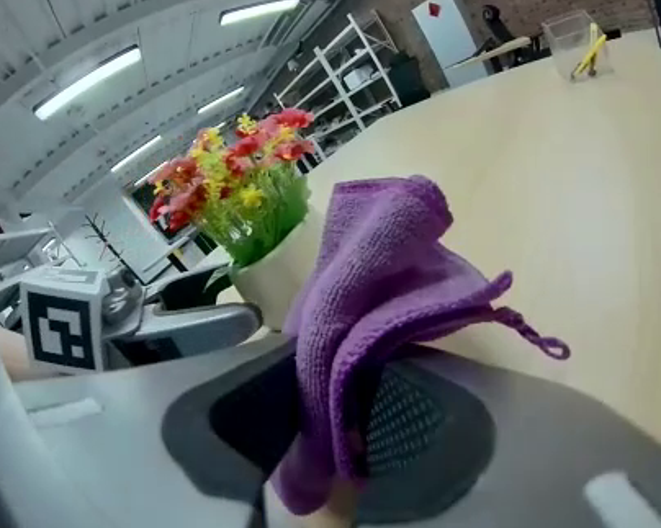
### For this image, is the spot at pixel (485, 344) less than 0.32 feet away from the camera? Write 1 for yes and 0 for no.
0

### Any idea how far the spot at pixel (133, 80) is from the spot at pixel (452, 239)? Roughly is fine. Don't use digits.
Fifteen feet.

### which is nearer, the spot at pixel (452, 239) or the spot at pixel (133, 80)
The spot at pixel (452, 239).

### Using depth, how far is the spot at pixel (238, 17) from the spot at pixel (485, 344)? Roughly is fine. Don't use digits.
Twelve feet.

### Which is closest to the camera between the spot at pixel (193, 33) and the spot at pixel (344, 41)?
The spot at pixel (193, 33).

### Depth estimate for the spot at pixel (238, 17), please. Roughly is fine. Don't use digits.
Six feet.

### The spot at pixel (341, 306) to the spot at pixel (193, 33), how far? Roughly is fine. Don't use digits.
Fourteen feet.

